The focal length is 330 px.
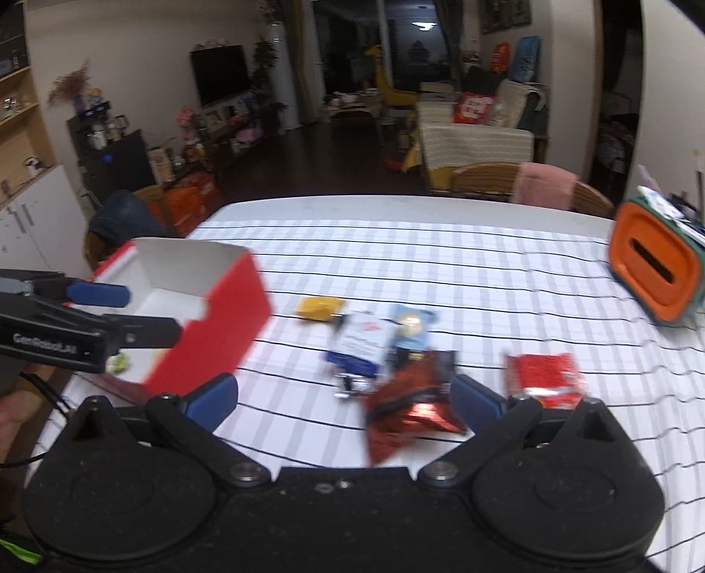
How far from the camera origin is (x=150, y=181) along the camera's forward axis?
80.77 inches

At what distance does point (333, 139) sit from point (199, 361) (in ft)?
12.333

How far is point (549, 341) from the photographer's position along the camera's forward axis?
0.353 meters

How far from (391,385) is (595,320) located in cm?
32.4

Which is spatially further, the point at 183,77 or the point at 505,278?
the point at 183,77

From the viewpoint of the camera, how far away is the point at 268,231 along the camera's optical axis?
62.5 centimetres

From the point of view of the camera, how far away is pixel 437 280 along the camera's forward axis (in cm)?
46.0

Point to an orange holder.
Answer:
[657,268]

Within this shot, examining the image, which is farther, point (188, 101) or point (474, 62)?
point (474, 62)

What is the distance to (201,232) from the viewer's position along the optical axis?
671 millimetres

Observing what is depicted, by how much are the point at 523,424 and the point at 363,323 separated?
295mm

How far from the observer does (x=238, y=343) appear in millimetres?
376

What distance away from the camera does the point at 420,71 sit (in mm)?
3743

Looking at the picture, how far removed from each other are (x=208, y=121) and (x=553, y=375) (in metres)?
3.767

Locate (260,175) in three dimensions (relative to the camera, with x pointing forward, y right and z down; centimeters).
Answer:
(289.7, -81.4, -119.5)

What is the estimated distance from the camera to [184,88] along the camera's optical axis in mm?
2511

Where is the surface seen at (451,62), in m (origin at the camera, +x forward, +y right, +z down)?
(3.510, 1.476, -3.317)

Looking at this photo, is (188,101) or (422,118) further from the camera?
(188,101)
